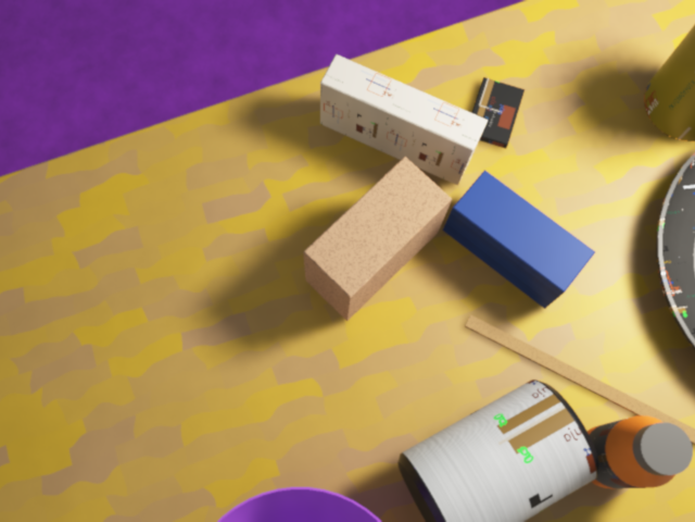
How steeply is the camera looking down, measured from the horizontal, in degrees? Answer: 73 deg
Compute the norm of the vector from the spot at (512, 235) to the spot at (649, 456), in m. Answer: 0.169 m
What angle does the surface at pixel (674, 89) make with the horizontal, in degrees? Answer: 90 deg
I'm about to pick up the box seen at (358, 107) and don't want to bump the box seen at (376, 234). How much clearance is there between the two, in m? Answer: 0.028 m
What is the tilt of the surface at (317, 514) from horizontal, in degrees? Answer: 68 deg
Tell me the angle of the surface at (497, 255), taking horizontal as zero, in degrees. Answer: 90 deg
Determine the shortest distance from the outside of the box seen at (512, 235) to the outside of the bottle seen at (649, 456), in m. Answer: 0.090 m
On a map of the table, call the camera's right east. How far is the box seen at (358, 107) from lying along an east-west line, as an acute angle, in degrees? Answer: 26 deg
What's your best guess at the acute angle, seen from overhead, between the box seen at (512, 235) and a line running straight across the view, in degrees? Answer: 40 deg
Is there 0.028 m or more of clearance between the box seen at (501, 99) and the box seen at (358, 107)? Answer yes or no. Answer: no
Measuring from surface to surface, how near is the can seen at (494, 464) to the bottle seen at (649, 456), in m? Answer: 0.004 m
